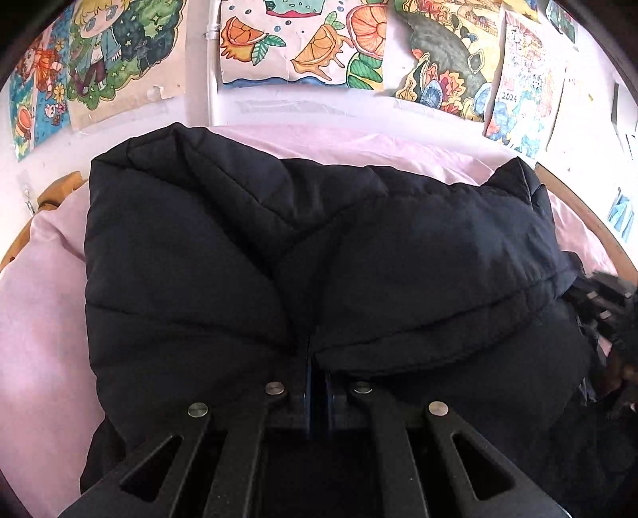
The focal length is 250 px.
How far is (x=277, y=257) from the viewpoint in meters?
0.13

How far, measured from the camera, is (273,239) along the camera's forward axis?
5.14 inches

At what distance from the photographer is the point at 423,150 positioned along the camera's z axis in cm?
34.3

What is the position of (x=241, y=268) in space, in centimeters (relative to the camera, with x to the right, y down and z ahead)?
(-3.8, -0.5, 12.5)

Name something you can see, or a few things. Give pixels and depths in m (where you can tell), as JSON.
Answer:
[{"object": "pink sheet", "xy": [36, 319]}, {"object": "black puffer jacket", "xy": [247, 255], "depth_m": 0.131}]

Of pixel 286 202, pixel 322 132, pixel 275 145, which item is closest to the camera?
pixel 286 202

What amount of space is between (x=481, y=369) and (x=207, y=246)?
0.507ft

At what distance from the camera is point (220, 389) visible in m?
0.09

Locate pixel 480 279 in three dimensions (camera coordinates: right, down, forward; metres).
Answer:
(0.079, 0.001, 0.097)

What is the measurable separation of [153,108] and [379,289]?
1.447 ft

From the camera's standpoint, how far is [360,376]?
0.324ft

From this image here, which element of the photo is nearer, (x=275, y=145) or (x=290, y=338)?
(x=290, y=338)

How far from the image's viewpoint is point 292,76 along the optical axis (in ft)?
0.92

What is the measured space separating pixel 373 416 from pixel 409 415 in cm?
1.6

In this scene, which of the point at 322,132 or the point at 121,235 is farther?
the point at 322,132

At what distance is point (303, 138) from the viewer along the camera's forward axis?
0.874 feet

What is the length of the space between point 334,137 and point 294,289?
26.1 cm

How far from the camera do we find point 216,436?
0.06m
